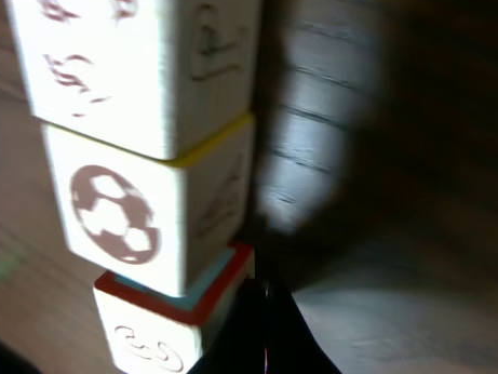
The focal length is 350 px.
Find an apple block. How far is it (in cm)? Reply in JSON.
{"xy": [137, 51], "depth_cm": 4.7}
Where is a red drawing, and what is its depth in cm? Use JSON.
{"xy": [113, 212], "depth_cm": 6.3}
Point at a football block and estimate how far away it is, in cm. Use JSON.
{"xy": [151, 211], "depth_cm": 5.9}
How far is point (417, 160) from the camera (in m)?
0.068
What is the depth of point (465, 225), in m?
0.069
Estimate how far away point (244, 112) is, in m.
0.072
